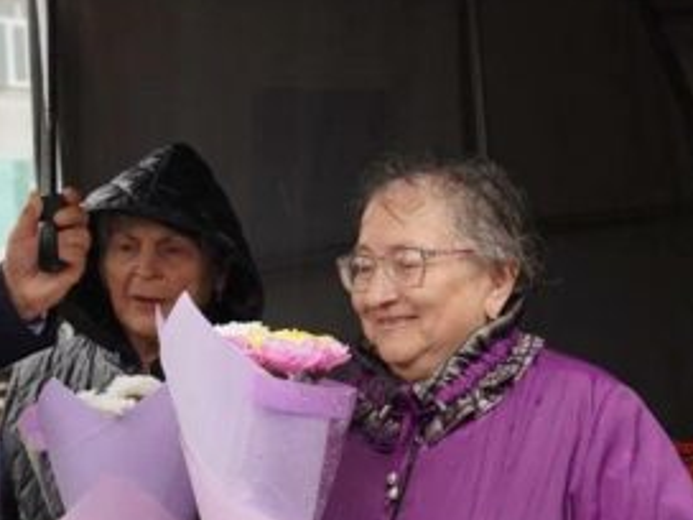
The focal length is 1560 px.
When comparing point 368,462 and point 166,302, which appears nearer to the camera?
point 368,462

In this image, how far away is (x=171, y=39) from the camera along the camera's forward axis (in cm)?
414

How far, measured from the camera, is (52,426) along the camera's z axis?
7.68 feet

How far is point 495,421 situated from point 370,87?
228cm

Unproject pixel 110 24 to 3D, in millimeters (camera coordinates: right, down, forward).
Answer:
(-617, -619, 4071)

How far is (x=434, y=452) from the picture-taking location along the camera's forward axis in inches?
92.1

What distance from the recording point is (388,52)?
14.9 ft

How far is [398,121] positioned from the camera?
4.55 meters

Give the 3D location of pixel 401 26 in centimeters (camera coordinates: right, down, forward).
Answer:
(15, -67, 456)

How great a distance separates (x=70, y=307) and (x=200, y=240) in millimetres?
292

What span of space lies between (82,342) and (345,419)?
0.98 m

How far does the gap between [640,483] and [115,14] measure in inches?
90.5

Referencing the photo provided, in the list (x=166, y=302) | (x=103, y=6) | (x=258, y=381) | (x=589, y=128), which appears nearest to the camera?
(x=258, y=381)

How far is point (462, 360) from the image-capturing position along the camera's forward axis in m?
2.38

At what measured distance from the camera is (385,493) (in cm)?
235

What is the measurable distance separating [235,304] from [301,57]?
1294mm

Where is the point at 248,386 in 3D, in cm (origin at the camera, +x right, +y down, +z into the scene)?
(-13, 17, 213)

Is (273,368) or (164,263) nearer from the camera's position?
(273,368)

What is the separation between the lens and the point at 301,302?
4351 mm

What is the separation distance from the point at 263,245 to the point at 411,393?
1.95 metres

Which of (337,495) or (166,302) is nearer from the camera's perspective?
(337,495)

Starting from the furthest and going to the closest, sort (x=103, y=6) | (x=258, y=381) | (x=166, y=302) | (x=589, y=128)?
(x=589, y=128)
(x=103, y=6)
(x=166, y=302)
(x=258, y=381)

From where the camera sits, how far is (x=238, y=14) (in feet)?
13.9
